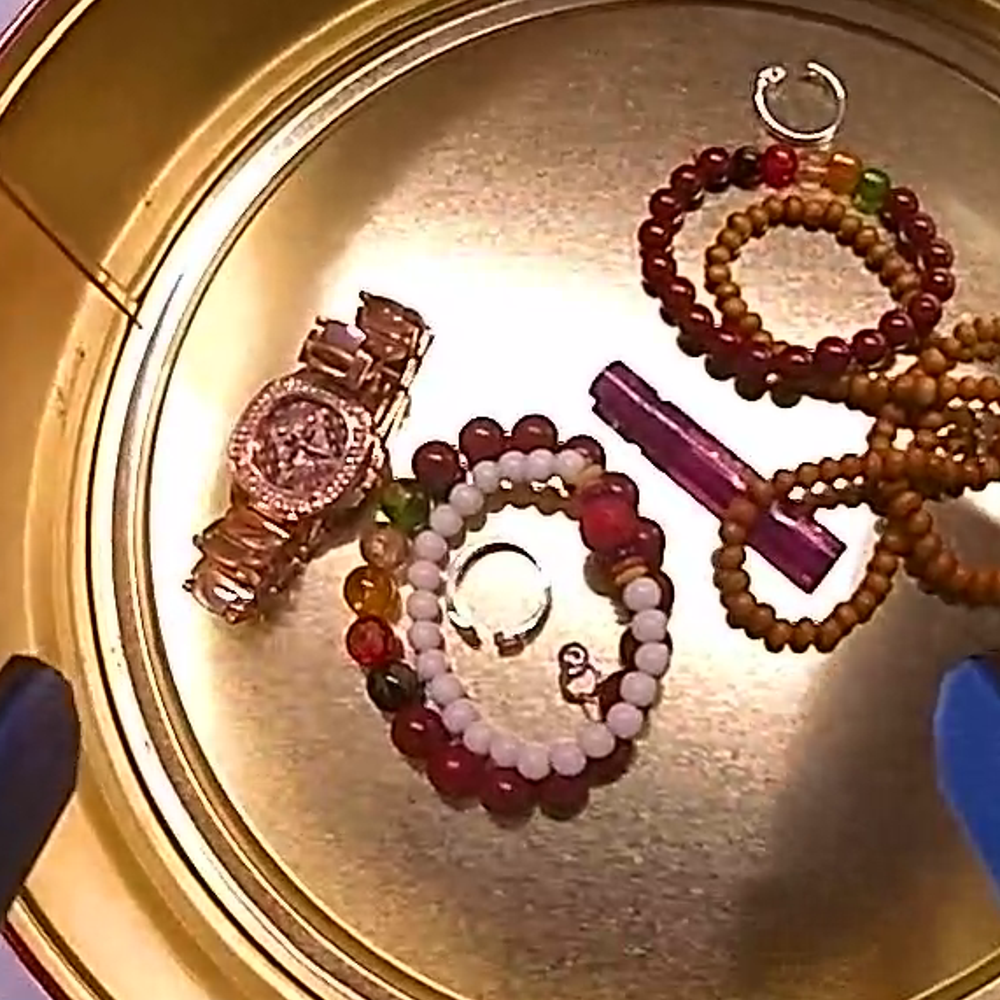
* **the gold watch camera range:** 214 mm.
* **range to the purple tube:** 199 mm.
